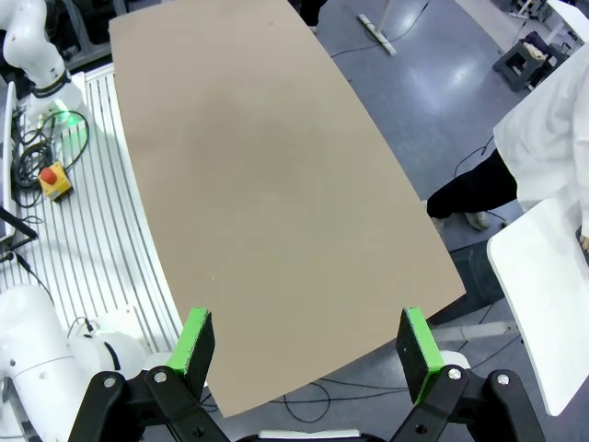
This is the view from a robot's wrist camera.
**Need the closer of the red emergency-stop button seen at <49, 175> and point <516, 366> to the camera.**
The red emergency-stop button seen at <49, 175> is the nearer one.

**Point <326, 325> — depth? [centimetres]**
I'd say 64.0 cm.

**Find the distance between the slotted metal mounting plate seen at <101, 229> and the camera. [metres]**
Roughly 0.761 m from the viewpoint.

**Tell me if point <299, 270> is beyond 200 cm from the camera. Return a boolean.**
false

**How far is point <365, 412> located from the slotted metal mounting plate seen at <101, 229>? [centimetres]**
139.7 cm

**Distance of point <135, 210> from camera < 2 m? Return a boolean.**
true

